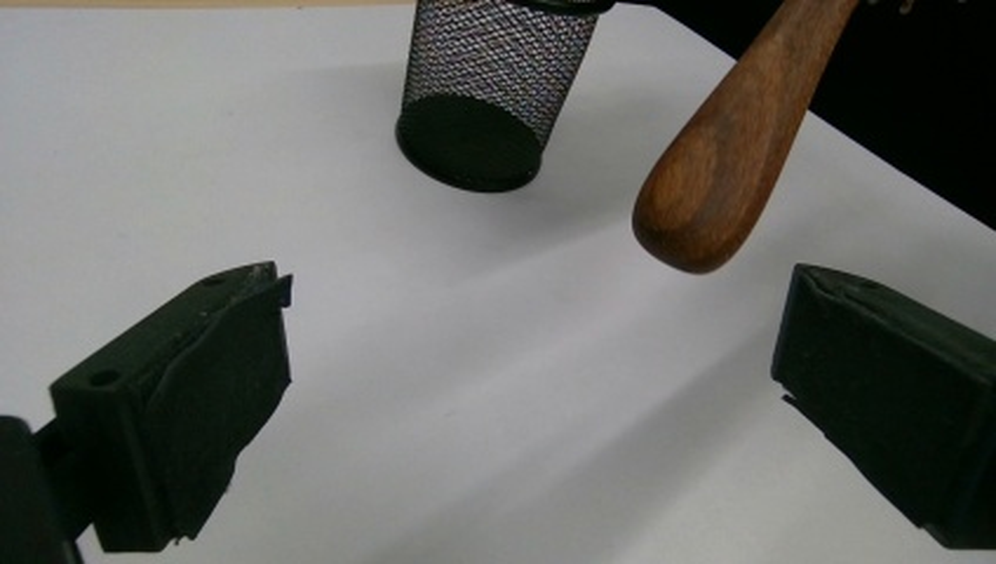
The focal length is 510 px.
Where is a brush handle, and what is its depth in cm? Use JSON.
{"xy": [717, 170], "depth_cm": 12.7}
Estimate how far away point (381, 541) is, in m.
0.145
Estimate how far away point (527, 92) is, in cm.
22.7
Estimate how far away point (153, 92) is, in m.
0.245
